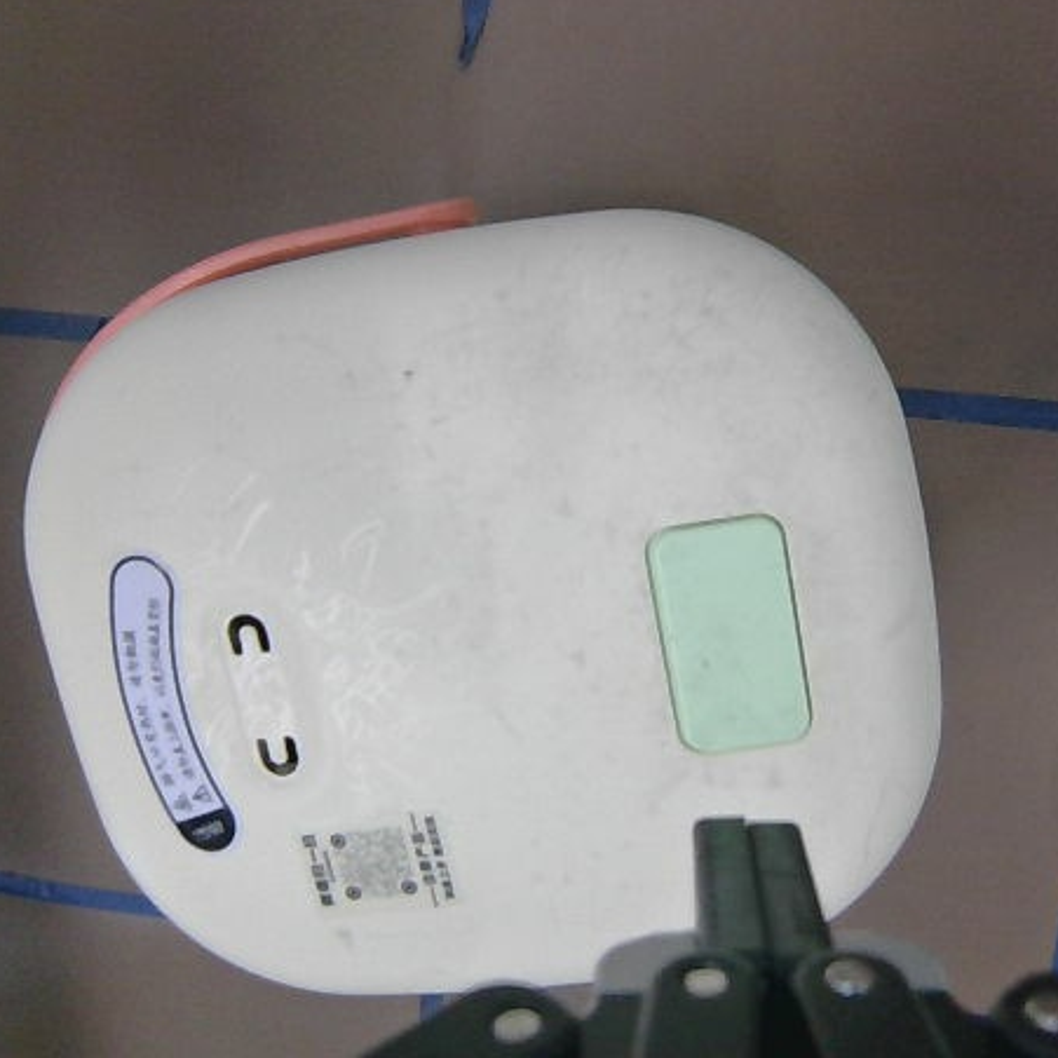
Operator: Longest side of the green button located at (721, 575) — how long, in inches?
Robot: around 1.7 inches
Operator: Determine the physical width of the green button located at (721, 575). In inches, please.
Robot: 1.0 inches
